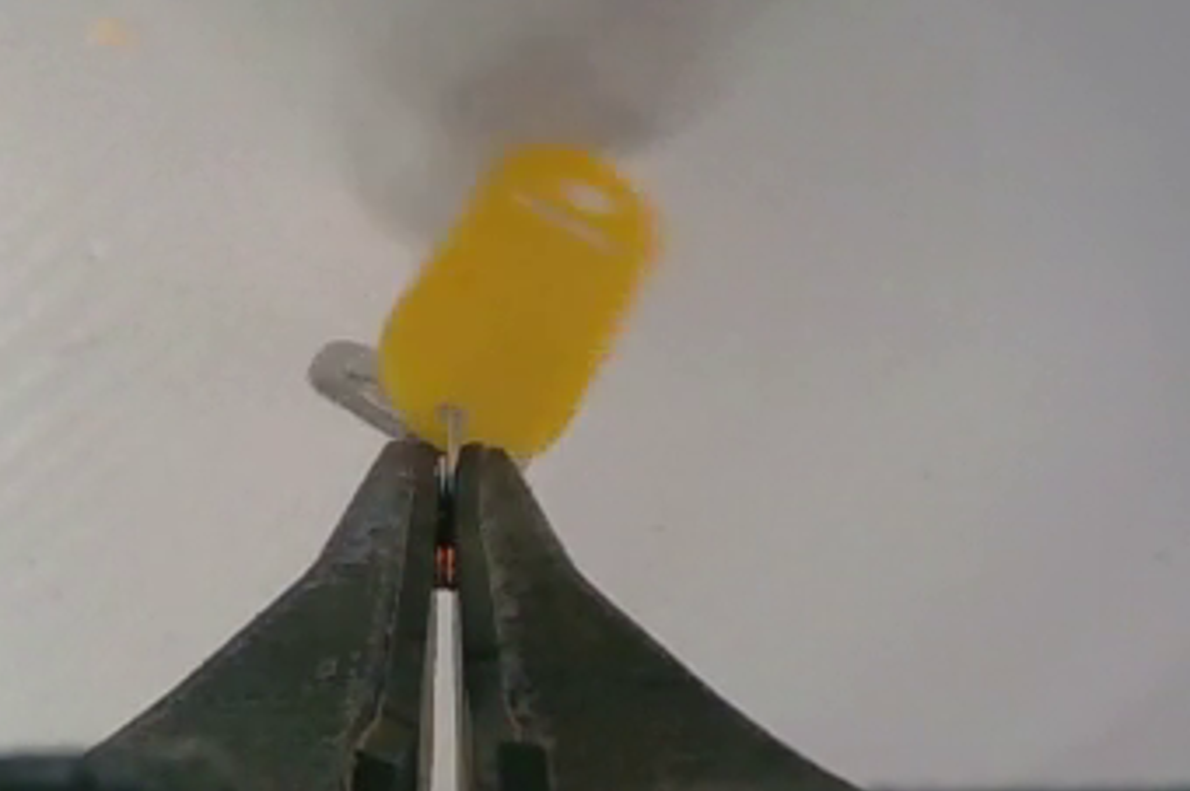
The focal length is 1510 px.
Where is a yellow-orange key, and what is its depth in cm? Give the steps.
Pixel: (505, 323)
Opposite edges: (430, 254), (606, 348)
Apparent size = √((606 - 430)² + (348 - 254)²) = 200 px
Actual size ≈ 2.4 cm
Depth = focal length × actual size / apparent size = 1510 × 2.4 / 200 = 18.1 cm
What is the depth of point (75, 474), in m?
0.194
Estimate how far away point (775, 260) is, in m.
0.209
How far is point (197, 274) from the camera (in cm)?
18.1
